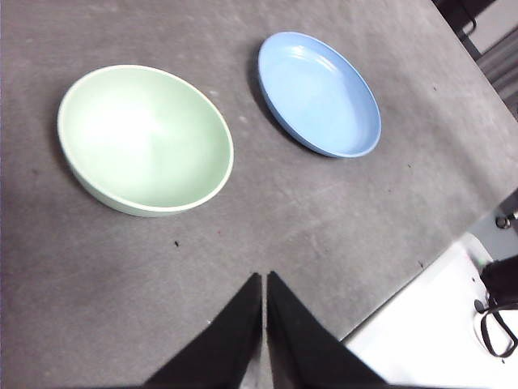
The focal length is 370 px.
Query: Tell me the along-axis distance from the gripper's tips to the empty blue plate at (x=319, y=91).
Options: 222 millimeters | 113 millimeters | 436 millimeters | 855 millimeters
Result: 436 millimeters
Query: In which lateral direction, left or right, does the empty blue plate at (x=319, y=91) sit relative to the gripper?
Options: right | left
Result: right
